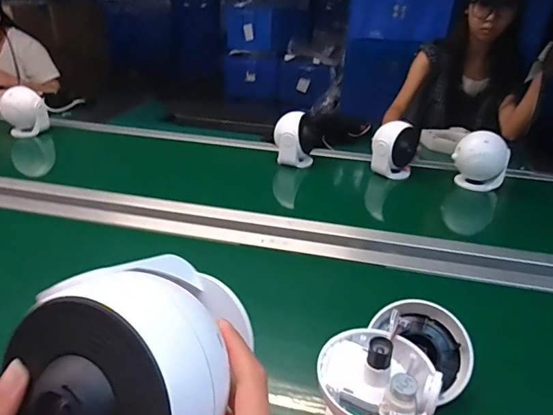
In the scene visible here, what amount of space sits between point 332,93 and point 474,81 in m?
1.462

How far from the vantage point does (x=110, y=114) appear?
1554 mm

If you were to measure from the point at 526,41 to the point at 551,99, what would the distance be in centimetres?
49.6

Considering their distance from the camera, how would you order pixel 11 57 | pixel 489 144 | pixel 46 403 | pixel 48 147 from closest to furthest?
1. pixel 46 403
2. pixel 489 144
3. pixel 48 147
4. pixel 11 57

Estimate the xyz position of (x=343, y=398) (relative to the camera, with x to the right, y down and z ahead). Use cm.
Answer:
(6.7, 19.1, 44.2)

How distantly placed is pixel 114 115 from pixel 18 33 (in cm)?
68.1

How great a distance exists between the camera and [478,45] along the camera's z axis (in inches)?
55.83

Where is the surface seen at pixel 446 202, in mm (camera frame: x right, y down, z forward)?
(442, -13, 1150)

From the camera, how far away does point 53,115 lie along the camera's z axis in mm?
1409

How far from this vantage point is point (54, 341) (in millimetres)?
218

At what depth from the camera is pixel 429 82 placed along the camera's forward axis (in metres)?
1.511

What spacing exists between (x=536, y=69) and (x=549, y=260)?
2.125 feet

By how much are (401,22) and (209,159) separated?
135.9 centimetres

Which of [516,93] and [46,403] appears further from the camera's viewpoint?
[516,93]

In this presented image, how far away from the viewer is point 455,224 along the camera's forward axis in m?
1.140

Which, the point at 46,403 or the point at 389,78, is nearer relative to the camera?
the point at 46,403

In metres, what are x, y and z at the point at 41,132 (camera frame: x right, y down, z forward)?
(-0.687, -0.221, 1.293)

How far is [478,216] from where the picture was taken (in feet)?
3.645

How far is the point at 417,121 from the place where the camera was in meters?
1.550

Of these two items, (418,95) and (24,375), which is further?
(418,95)

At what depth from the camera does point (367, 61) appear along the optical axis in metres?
2.363

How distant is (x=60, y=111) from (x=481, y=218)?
1.314 meters

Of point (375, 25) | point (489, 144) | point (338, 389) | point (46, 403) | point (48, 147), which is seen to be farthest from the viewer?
point (375, 25)
